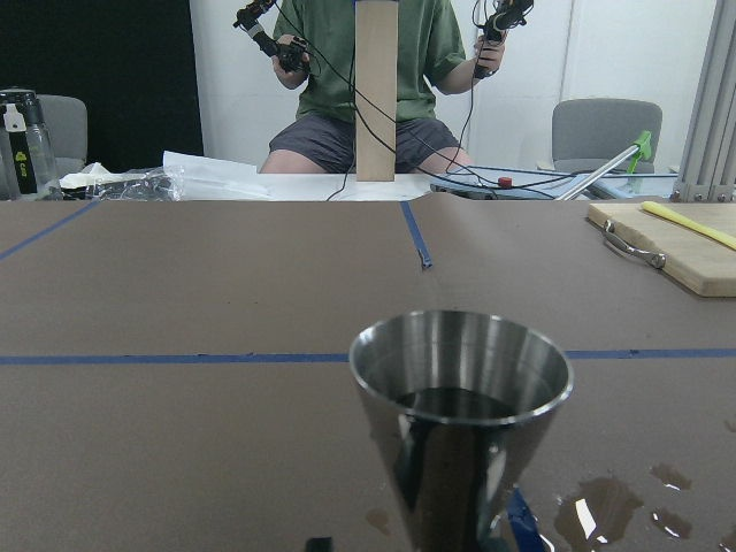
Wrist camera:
<question>Determine whether the spot at pixel x=581, y=114 is positioned at a distance of less than 90 cm from the camera.</question>
<answer>no</answer>
<question>Determine whether the spot at pixel x=638, y=473 is positioned at a distance of less than 20 cm from the camera.</question>
<answer>no</answer>
<question>Determine whether the spot at pixel x=473, y=513 is positioned at a distance of less than 32 cm from the camera.</question>
<answer>yes</answer>
<question>Determine whether the spot at pixel x=307, y=190 is positioned at a distance of less than 200 cm from the camera.</question>
<answer>yes</answer>
<question>Determine whether the spot at pixel x=639, y=38 is positioned at a distance of less than 600 cm from the camera.</question>
<answer>yes</answer>
<question>Determine whether the spot at pixel x=313, y=273 is positioned at a distance of less than 120 cm from the camera.</question>
<answer>yes</answer>
<question>Depth estimate for the spot at pixel x=577, y=59, please. I need it in centimetres.</question>
<answer>247 cm, roughly.</answer>
